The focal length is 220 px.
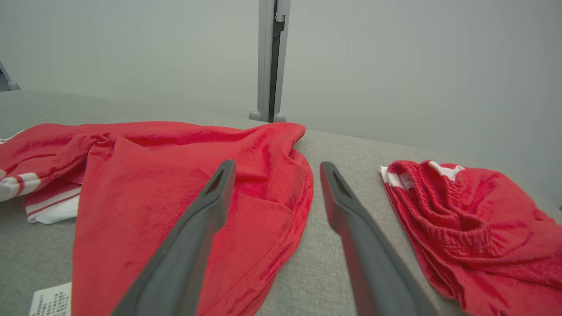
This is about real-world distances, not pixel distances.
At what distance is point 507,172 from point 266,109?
74.7 cm

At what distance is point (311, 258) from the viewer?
6.56 inches

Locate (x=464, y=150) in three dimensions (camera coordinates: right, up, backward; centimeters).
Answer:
(53.3, 1.3, -60.5)

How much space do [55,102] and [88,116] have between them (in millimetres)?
116

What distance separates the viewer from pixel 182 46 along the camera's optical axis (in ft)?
1.95

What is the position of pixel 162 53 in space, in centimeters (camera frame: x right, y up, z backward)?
(-33.9, 29.4, -61.5)

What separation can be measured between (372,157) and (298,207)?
15.6cm

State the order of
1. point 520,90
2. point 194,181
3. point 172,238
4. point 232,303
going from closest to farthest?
point 172,238 → point 232,303 → point 194,181 → point 520,90

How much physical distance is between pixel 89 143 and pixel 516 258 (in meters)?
0.36

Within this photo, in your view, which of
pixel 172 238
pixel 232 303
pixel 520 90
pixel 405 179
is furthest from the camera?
pixel 520 90

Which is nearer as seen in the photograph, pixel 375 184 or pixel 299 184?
pixel 299 184

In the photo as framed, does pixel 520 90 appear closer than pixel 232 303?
No

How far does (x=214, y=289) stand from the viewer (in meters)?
0.14

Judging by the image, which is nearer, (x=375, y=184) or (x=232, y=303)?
(x=232, y=303)

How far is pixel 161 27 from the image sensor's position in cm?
57.5

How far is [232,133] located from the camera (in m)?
0.28

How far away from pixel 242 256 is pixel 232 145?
0.13 meters

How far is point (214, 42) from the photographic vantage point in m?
0.57

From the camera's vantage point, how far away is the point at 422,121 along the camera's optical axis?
589 mm

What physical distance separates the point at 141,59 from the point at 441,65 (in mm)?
819

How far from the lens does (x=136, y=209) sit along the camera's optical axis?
0.16 m

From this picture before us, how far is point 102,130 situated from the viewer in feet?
0.78

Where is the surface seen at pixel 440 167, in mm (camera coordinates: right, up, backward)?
(162, -13, -213)
